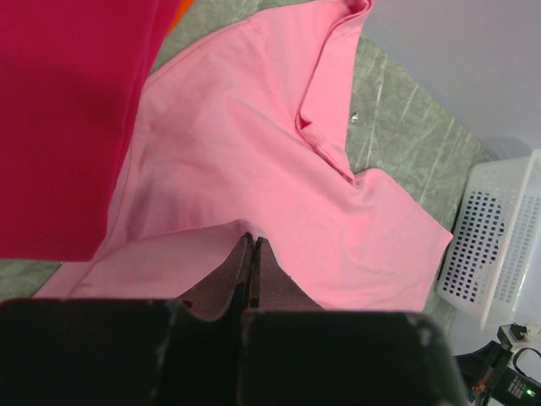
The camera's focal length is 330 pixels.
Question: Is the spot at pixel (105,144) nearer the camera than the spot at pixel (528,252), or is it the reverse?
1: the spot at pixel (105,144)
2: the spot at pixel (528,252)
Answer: 1

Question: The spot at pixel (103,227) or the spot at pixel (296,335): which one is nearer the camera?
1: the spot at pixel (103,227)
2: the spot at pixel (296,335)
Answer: 2

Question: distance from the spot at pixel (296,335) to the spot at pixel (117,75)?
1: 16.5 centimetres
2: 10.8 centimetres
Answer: 1

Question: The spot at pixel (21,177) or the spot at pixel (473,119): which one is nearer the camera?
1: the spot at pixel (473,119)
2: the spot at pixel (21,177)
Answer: 2

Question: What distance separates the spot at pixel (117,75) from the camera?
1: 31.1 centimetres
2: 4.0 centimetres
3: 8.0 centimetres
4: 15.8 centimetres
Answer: 4

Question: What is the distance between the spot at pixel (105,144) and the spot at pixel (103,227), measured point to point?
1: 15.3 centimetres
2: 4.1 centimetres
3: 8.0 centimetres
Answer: 2

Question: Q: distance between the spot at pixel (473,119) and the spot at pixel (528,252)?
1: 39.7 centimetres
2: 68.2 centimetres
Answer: 1

